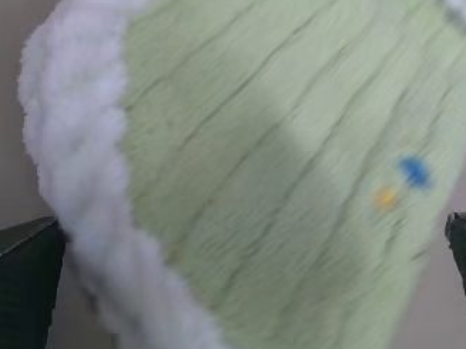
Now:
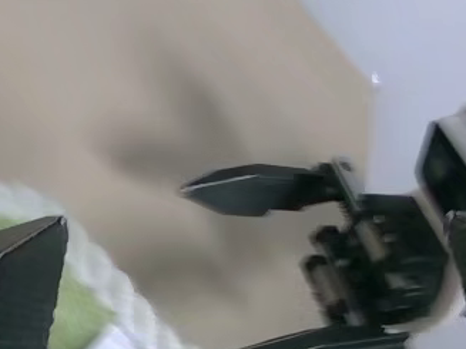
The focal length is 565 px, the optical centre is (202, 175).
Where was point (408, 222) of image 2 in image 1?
out of view
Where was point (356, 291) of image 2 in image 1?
out of view
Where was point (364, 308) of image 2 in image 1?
out of view
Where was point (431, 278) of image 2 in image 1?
out of view
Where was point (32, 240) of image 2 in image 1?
on the gripper
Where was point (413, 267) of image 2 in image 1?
out of view
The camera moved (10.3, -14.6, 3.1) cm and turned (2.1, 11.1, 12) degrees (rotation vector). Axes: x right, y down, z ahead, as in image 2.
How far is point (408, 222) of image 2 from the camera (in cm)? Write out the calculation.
Same point in image 1: out of view, so can't triangulate
Estimated depth ≈ 24.1 cm
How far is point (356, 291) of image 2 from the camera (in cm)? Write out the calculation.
Same point in image 1: out of view, so can't triangulate
Estimated depth ≈ 24.6 cm
